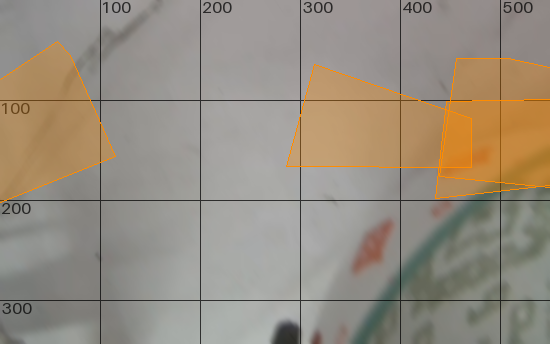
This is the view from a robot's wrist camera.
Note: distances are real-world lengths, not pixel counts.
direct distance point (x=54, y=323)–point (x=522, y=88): 8 in.
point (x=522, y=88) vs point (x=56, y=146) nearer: Point (x=522, y=88).
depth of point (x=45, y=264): 8 in.
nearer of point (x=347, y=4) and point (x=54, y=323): Point (x=347, y=4).
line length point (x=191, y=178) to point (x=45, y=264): 3 in.
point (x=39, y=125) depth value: 7 in.
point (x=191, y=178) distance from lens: 7 in.
